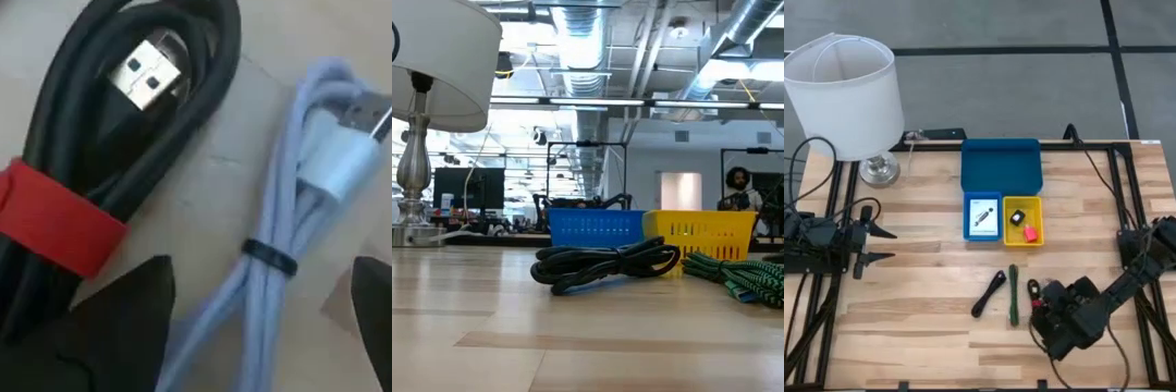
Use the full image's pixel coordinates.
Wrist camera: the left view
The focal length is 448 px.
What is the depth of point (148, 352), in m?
0.09
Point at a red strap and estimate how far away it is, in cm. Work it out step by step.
Pixel: (55, 214)
Opposite edges: (31, 251), (69, 189)
Size in the image = √((69 - 31)² + (251 - 189)²) = 73 px
Real size ≈ 1.4 cm
Distance from the camera = focal length · real size / size in the image = 448 · 1.4 / 73 = 8.6 cm
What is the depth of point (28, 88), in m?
0.11
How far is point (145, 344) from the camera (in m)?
0.08
